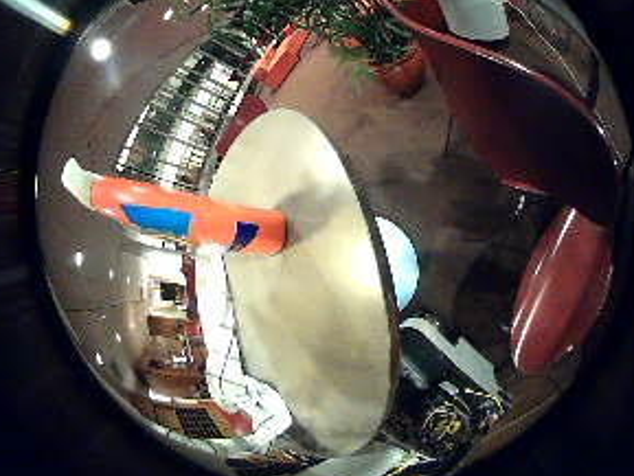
which of the spot at column 327, row 229 and the spot at column 233, row 97 does the camera see from farther away Answer: the spot at column 233, row 97
From the camera's point of view, which is nearer: the spot at column 266, row 73 or the spot at column 382, row 200? Answer: the spot at column 382, row 200
Depth to the spot at column 218, row 115, please. Give it in centimeters. Answer: 373.4 centimeters
What depth does the camera see the spot at column 248, row 229 at, in centimeters? Answer: 15.1 centimeters
How far back from the lens is the spot at column 303, row 253, in centimeters? Answer: 17.0 centimeters
Work out how far the spot at column 382, row 200 is from the spot at column 327, row 229. Give it in centimeters. Answer: 90.6 centimeters
how far away is the spot at column 303, row 253 from the spot at column 248, row 229
Give it in centimeters. Answer: 5.8 centimeters
Distance between the spot at column 233, row 97 and the spot at column 266, row 73 please
Give it in centimeters. Answer: 231.8 centimeters
